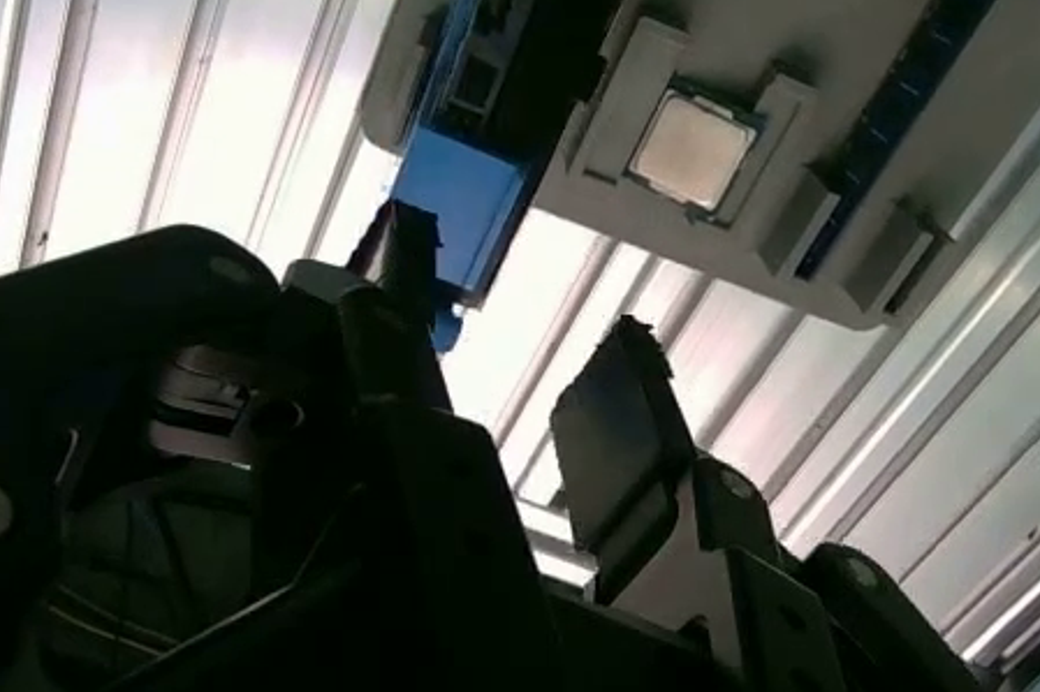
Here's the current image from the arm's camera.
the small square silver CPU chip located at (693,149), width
Around 3.2 cm, I'd say.
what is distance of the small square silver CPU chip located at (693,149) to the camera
It's 30.4 cm away.
